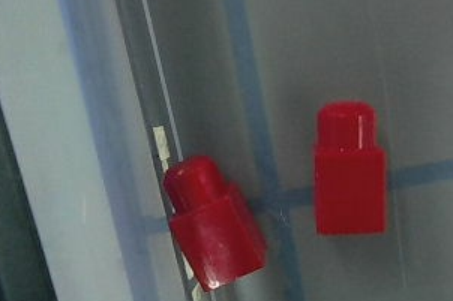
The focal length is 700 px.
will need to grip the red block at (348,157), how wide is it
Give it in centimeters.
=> About 3.0 centimeters, judging by the image.
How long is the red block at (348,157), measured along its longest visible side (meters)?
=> It comes to about 0.058 meters.
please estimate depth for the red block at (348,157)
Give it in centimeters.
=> Looks like 30.3 centimeters.
